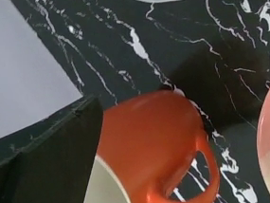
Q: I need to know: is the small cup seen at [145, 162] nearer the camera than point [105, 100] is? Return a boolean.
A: true
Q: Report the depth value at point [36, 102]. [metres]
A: 0.430 m
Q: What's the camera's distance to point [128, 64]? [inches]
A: 13.2 in
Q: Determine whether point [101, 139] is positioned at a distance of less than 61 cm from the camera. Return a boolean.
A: true
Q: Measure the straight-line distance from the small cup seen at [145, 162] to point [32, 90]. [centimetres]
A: 22.6 cm
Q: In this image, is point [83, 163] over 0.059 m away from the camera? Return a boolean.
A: true
